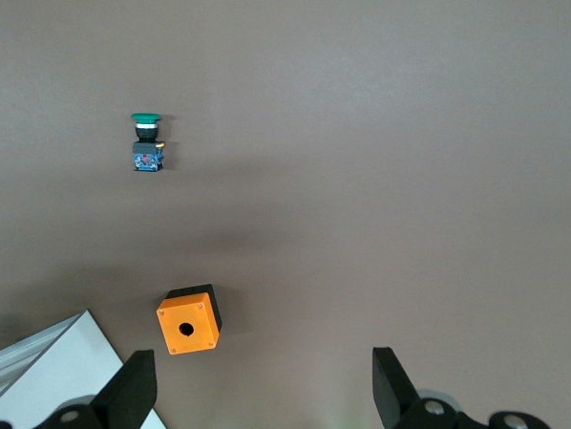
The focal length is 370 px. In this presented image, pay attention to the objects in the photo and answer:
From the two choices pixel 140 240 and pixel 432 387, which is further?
pixel 432 387

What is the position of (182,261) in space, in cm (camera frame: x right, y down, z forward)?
(-16.2, 7.4, 58.2)

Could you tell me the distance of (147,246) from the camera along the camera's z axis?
1.892ft

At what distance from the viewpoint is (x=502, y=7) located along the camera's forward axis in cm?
48.8

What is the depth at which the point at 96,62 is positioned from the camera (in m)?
0.510

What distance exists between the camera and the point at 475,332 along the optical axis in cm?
61.1

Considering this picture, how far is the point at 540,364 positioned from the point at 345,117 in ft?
1.785

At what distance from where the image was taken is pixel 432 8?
48.9cm

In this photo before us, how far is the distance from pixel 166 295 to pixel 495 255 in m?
0.528

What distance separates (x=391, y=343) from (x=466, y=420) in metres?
0.552

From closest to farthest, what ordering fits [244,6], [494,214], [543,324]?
[244,6]
[494,214]
[543,324]

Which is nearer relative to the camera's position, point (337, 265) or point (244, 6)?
point (244, 6)

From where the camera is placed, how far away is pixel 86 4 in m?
0.492

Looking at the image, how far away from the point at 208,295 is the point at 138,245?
135mm

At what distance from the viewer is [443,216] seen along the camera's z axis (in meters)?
0.562

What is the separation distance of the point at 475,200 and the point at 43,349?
0.662 metres

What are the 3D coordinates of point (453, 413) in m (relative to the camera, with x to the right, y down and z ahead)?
(0.047, 0.055, 0.100)

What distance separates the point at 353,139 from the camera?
21.00 inches

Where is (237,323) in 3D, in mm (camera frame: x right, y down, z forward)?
(-80, 180, 609)

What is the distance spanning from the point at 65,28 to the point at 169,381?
1.864 feet

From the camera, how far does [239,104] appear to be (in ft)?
1.714

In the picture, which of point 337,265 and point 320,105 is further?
point 337,265

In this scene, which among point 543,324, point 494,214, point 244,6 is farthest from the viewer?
point 543,324
